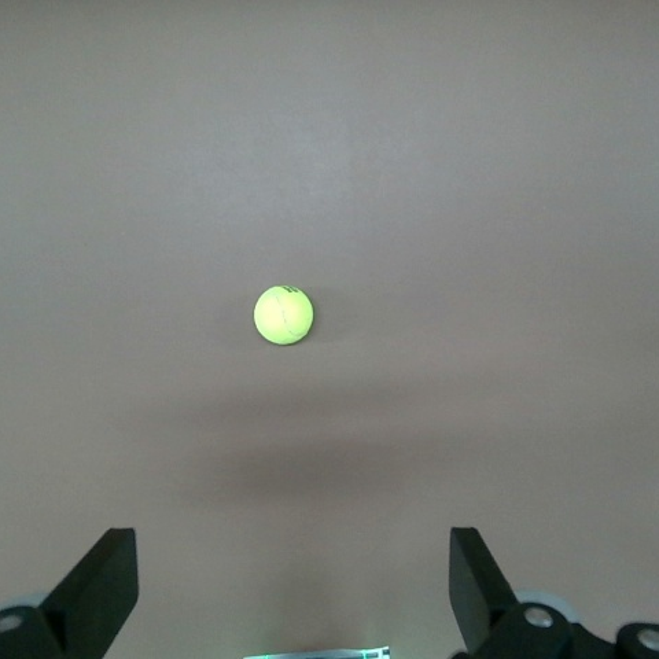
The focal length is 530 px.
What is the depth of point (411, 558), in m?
0.682
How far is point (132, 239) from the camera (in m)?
0.616
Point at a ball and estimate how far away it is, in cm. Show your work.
Position in the image: (283, 316)
Endpoints: (253, 315), (313, 315)
Size in pixels = 313 - 253 = 60 px
Actual size ≈ 6.7 cm
Distance = focal length × actual size / size in pixels = 530 × 6.7 / 60 = 59.2 cm
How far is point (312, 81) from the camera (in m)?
0.594
